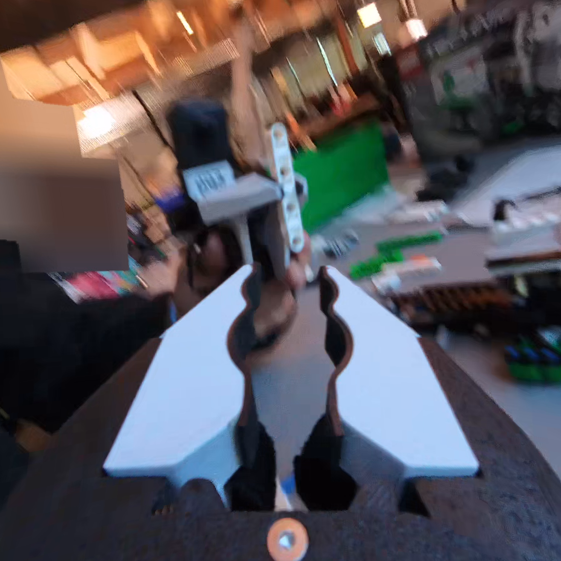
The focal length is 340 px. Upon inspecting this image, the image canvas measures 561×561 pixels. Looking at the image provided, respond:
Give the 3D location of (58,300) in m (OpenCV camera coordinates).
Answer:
(-0.268, 0.028, 0.428)

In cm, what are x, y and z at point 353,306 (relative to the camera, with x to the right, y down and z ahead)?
(2.3, 0.9, 10.5)

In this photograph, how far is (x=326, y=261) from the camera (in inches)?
17.99

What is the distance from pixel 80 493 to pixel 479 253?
333 mm

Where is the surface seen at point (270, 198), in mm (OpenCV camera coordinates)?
(-4, -36, 160)

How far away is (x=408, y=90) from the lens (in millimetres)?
568

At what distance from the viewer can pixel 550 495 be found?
0.054 meters

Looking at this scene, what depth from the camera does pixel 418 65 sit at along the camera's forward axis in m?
0.538

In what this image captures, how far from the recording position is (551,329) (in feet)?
0.589

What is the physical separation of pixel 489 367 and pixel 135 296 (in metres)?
0.401

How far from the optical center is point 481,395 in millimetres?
73

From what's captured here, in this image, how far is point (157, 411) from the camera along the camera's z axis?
7.3cm

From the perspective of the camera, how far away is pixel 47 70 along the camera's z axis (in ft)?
16.676

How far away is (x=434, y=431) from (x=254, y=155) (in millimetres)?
1326

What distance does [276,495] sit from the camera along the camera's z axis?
0.188 metres
